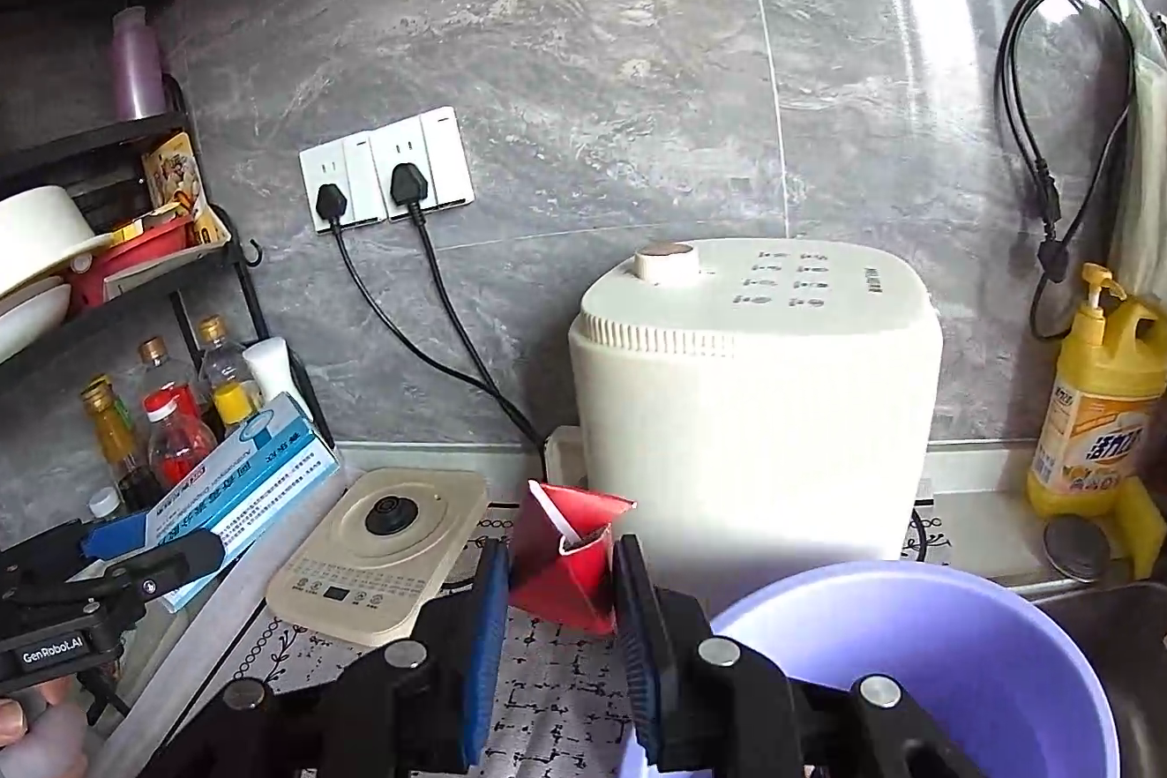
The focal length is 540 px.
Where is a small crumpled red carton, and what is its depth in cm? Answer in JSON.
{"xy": [570, 558], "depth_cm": 11.5}
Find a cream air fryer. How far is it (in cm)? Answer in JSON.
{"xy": [759, 408], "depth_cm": 21.9}
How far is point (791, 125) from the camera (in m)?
0.345
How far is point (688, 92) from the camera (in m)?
0.354
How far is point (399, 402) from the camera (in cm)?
57.5
